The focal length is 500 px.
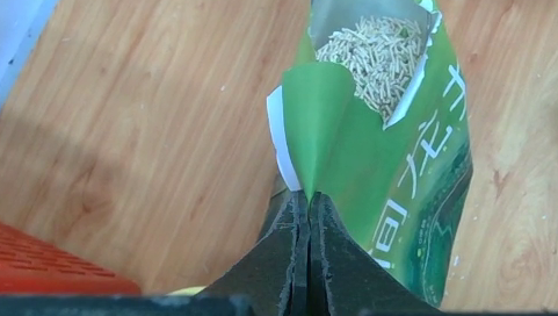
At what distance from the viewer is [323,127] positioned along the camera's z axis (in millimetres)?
145

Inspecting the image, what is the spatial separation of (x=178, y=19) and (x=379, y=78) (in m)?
0.366

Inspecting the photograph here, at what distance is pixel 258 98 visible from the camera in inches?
18.95

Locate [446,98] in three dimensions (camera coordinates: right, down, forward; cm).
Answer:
(8.3, -3.0, 24.4)

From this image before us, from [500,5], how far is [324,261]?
0.421 metres

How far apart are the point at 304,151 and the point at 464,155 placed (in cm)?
19.2

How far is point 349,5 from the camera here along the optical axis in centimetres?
21.9

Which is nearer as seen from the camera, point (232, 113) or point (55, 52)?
point (232, 113)

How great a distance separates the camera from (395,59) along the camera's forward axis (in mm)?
209

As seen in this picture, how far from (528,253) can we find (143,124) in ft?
1.222

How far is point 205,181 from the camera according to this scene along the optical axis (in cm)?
47.9

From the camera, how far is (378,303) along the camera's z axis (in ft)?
0.245

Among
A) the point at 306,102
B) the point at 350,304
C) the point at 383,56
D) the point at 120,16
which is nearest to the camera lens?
the point at 350,304

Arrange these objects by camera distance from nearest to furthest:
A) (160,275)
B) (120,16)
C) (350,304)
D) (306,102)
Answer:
(350,304), (306,102), (160,275), (120,16)

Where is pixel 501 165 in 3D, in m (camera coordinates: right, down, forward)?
(0.187, 0.006, 0.408)

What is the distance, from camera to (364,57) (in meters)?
0.210

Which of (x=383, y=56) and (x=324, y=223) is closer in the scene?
(x=324, y=223)

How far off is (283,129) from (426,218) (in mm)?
163

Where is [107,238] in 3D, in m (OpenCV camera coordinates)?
(-0.164, 0.077, 0.496)

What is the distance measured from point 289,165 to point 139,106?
399mm

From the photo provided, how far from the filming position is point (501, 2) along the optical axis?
0.434 meters

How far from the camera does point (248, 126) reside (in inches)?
18.84

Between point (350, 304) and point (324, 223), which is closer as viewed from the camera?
point (350, 304)
